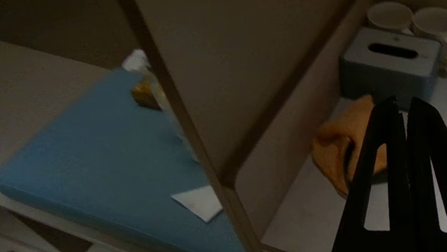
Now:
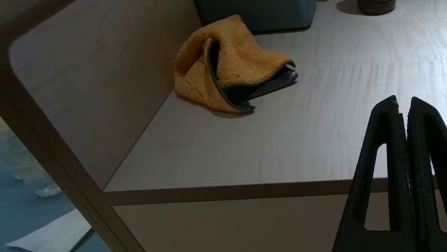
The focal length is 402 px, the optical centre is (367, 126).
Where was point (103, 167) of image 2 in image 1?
[262, 226]
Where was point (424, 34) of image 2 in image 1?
out of view
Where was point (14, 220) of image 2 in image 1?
[175, 176]
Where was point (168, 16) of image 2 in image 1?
[320, 96]
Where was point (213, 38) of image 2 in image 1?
[351, 139]
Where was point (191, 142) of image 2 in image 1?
[318, 215]
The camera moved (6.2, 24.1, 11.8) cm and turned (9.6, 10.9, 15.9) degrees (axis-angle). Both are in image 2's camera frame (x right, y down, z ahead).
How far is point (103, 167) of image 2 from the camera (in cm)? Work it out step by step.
In image 1: (262, 226)
Lens distortion: small
Without the rotation = (262, 226) rotated by (-9.6, -10.9, -15.9) degrees = (212, 351)
Disparity in y = 351 - 167 = 184 px
Pixels from centre = 351 - 126 = 225 px
Depth = (focal length * move down - pixels from centre * move ahead) / disparity = (402 * 24.1 - 225 * 11.8) / 184 = (9688.2 - 2655) / 184 = 7033.2 / 184 = 38.2 cm
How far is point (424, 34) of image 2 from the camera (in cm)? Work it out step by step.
In image 1: out of view, so can't triangulate
Depth ≈ 57.4 cm
